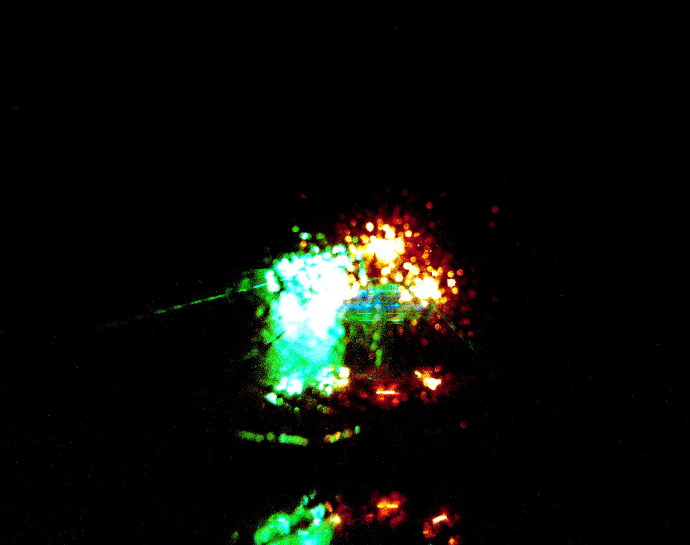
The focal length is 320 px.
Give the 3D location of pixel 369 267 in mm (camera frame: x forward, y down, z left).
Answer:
(5393, -78, -405)

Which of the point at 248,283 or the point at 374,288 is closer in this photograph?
the point at 374,288

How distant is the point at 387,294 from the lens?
5330 millimetres

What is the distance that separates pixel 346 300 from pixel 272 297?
6392mm

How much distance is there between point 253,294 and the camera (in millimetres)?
12164

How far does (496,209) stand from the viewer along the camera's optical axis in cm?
2361

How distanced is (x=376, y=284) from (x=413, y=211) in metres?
1.36

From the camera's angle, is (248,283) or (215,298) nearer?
(215,298)

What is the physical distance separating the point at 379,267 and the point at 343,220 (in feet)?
3.40

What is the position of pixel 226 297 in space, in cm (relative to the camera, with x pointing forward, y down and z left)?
(1172, 86, 413)

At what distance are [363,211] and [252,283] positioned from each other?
1104cm

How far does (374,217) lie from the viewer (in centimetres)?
541

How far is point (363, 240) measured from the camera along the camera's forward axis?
17.8 ft

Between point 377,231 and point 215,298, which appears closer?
point 377,231

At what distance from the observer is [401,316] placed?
17.5 ft

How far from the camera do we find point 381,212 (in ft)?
17.7

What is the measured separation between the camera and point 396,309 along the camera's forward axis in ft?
17.4

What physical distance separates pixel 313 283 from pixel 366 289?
10.2m

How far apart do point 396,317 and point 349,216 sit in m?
1.85

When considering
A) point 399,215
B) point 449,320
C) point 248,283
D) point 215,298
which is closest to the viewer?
point 399,215

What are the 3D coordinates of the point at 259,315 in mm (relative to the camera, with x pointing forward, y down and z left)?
(8418, 1067, 2150)

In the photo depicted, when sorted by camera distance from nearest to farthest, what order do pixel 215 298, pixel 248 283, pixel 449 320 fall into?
pixel 449 320 → pixel 215 298 → pixel 248 283

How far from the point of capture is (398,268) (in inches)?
209
